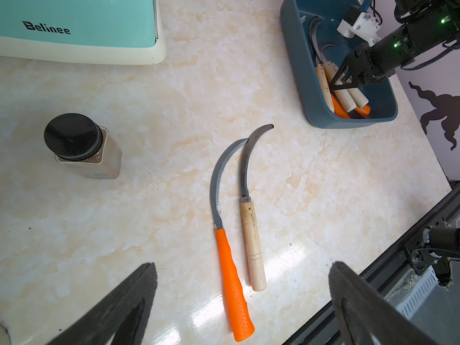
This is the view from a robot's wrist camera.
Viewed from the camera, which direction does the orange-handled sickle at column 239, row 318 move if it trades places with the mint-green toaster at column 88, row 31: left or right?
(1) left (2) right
1
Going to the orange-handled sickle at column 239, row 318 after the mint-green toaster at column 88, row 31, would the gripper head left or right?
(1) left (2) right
2
